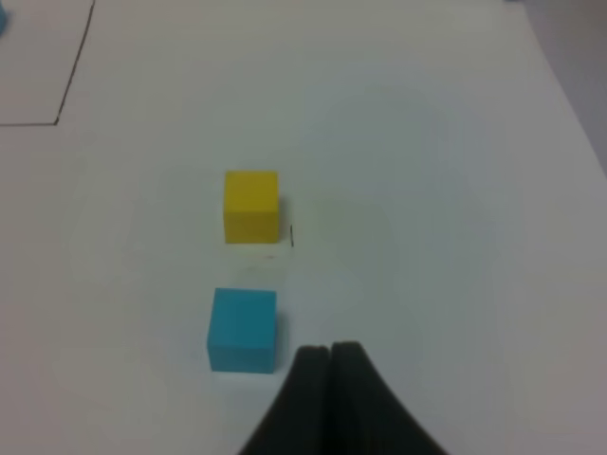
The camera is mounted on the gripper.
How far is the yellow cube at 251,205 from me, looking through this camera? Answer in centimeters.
41.1
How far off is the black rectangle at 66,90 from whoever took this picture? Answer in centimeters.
53.7
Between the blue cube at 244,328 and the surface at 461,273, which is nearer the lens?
blue cube at 244,328
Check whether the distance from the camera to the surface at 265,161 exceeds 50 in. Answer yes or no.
No.
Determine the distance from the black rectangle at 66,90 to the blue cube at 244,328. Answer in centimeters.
32.3
